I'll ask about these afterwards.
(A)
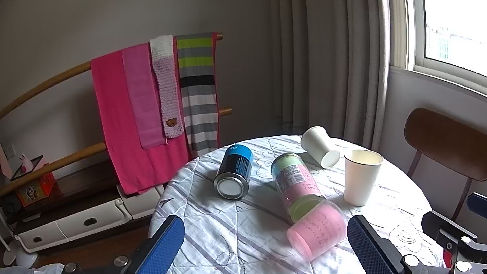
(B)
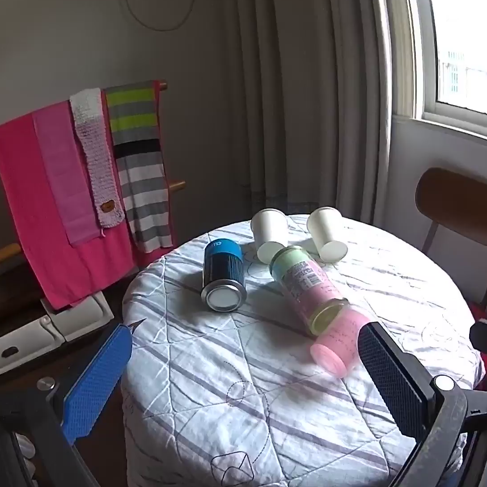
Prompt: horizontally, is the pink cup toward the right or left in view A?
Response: Right.

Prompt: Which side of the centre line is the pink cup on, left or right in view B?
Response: Right.

